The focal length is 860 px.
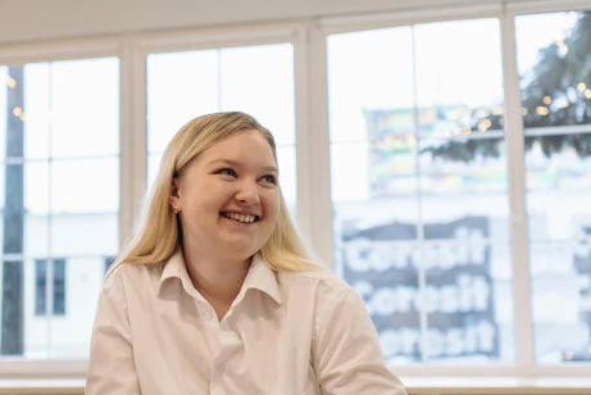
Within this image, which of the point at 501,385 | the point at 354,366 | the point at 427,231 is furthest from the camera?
the point at 427,231

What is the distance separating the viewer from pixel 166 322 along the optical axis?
1.79 metres

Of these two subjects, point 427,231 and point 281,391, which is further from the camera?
point 427,231

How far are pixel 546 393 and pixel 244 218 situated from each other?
6.17ft

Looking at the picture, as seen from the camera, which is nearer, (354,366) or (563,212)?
(354,366)

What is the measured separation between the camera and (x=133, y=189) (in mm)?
4145

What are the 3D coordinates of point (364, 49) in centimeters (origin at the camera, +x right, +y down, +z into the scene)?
(32, -69, 406)

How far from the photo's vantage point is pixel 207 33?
414cm

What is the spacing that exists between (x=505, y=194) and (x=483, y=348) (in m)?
0.69

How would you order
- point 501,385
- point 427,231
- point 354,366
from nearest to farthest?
point 354,366
point 501,385
point 427,231

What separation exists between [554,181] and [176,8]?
1934 millimetres

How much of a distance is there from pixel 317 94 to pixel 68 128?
1268 mm

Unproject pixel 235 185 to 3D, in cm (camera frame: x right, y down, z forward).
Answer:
(-13, -3, 183)

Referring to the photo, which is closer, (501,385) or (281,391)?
(281,391)

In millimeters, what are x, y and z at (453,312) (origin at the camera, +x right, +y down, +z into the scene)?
(697, 510, 3875)

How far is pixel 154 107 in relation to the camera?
421 cm

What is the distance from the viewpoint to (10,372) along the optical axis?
4.11m

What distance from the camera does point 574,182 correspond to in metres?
3.87

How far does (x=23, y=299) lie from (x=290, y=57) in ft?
5.86

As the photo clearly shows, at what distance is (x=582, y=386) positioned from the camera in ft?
10.7

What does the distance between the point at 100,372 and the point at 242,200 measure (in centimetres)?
46

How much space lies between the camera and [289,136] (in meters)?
4.08

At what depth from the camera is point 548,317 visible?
12.6ft
